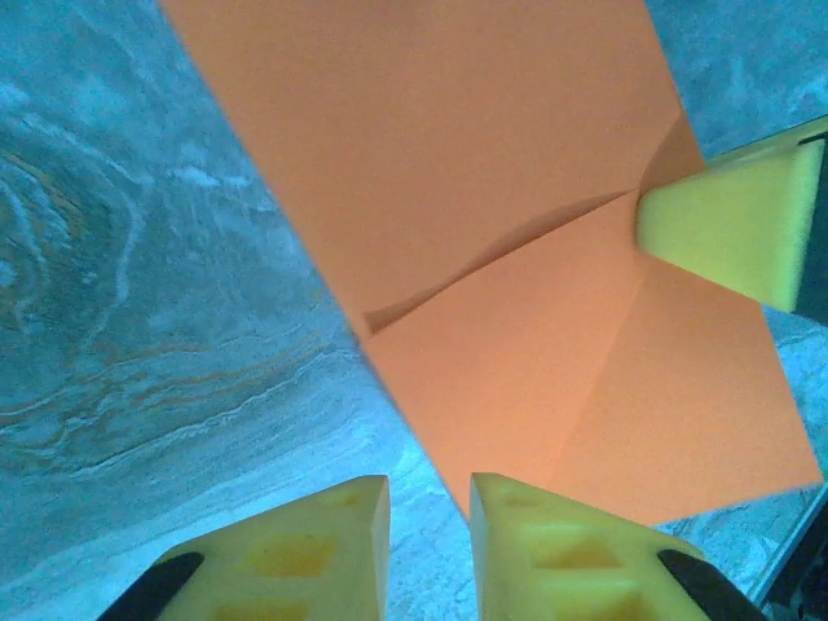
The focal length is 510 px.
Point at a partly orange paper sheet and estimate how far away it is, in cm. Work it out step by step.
Position in the image: (435, 141)
Edge pixels: (338, 298), (701, 160)
Size in the image = √((701 − 338)² + (298 − 160)²) = 388 px
Physical size ≈ 10.6 cm
Distance = focal length × physical size ÷ size in the image = 510 × 10.6 ÷ 388 = 13.9 cm
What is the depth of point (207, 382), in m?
0.113
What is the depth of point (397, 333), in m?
0.136
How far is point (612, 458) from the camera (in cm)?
15.8
